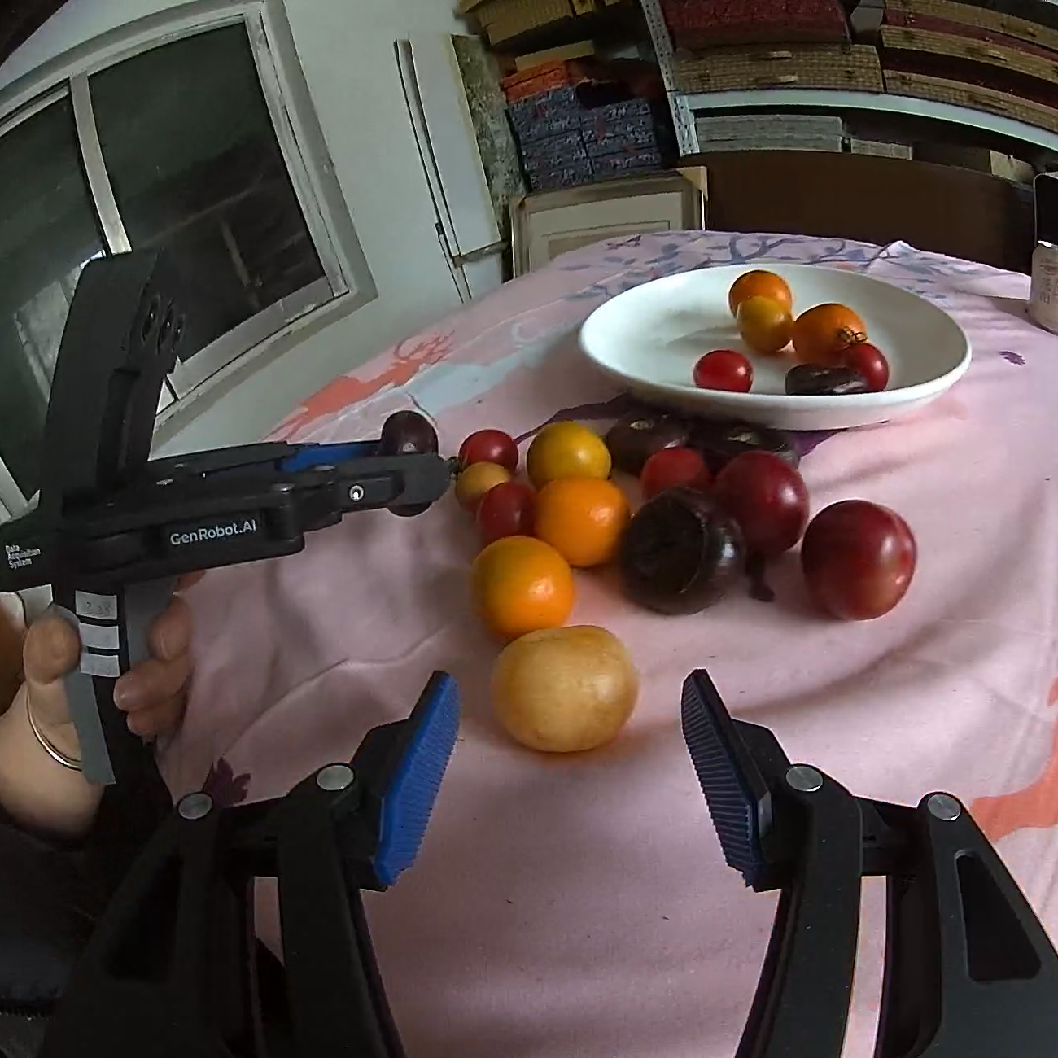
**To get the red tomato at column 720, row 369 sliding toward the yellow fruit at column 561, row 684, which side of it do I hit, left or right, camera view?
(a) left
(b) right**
(b) right

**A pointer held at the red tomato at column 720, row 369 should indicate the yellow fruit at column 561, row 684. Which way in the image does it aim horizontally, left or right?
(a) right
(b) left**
(b) left

